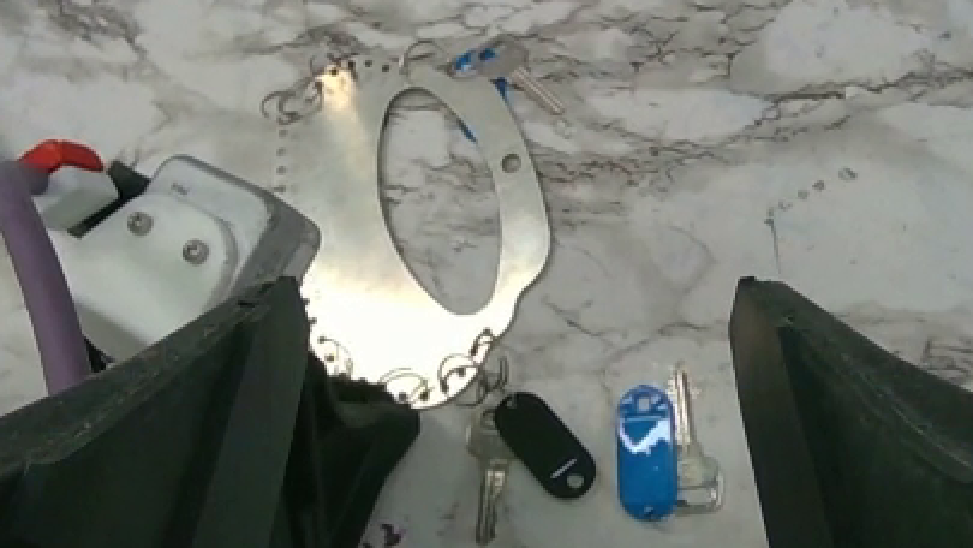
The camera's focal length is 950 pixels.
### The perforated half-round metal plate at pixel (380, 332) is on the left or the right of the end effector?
For the perforated half-round metal plate, it's left.

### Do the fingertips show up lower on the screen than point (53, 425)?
No.

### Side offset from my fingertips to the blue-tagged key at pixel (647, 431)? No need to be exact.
4 centimeters right or so.

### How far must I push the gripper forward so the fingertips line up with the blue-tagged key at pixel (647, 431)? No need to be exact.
Looks like 8 centimeters.

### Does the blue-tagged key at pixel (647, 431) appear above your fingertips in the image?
No.

